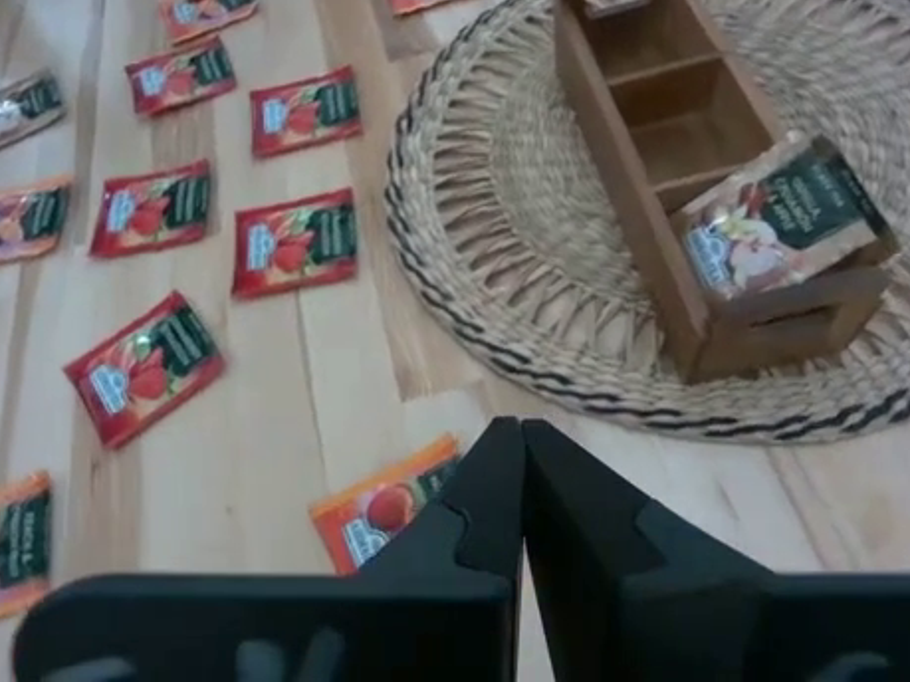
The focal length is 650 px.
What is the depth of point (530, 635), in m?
0.268
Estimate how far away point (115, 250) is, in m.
0.402
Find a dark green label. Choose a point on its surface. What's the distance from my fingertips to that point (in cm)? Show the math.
Where the fingertips would meet: at (519, 439), depth ≈ 10.9 cm
Dark green label: at (22, 526), depth ≈ 32.0 cm
Ahead = object depth − fingertip depth = 32.0 − 10.9 = 21.1 cm
Right of the fingertips ≈ -22.8 cm
Down from the fingertips ≈ 8.0 cm
Straight-line distance = √(ahead² + right² + down²) = √(21.1² + (-22.8)² + 8.0²) = 32.1 cm
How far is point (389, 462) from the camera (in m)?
0.313
